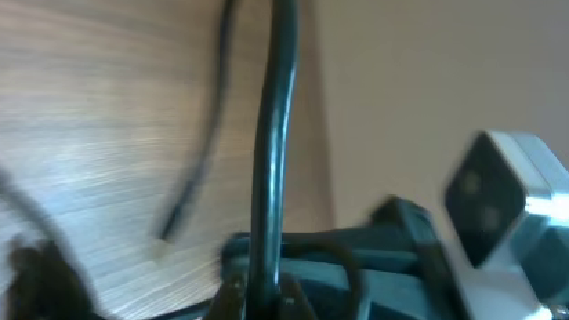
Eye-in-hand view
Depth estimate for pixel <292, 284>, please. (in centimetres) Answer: 8.6 cm.
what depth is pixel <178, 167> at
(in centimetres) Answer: 50.2 cm.
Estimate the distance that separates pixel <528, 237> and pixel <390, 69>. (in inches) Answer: 30.1 in.
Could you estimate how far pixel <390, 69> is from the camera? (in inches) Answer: 34.8 in.
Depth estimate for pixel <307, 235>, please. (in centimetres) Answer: 18.7 cm.
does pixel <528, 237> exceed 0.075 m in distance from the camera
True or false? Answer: True.
